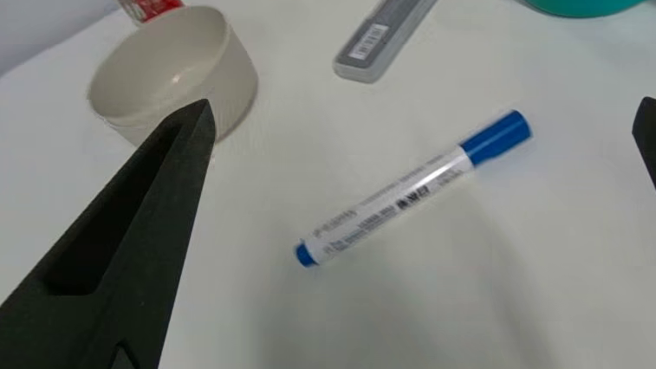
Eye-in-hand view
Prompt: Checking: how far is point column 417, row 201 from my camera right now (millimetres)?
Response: 303 millimetres

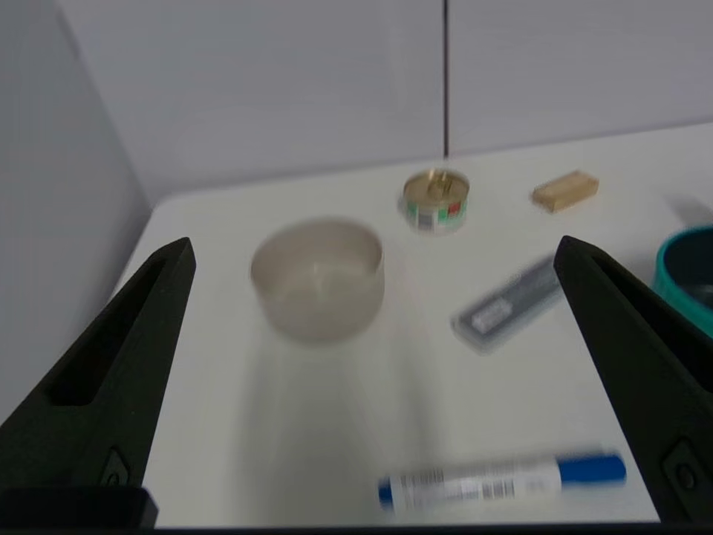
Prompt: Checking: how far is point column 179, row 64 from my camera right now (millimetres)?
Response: 512 millimetres

